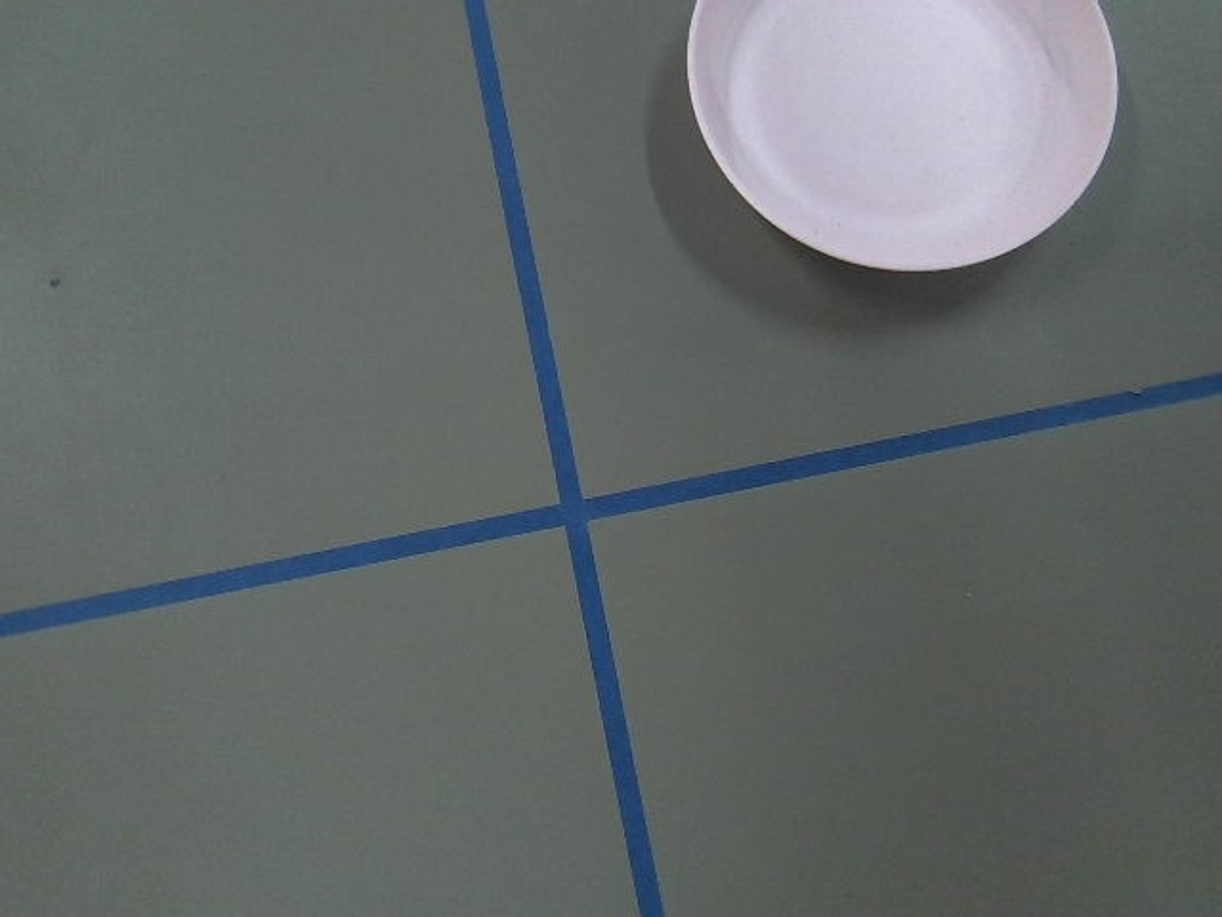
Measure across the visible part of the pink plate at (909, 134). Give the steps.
Actual span ≈ 18.7 cm
Edge pixels: (703, 135), (1110, 135)
Span in the image = 1110 − 703 = 407 px
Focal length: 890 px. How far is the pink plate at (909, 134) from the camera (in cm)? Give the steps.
Depth = focal length × actual span ÷ span in the image = 890 × 18.7 ÷ 407 = 40.9 cm
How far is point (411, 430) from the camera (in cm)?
40.9
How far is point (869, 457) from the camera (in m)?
0.410
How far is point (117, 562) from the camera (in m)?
0.399
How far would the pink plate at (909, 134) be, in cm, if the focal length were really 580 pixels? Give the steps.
Depth = focal length × actual span ÷ span in the image = 580 × 18.7 ÷ 407 = 26.6 cm
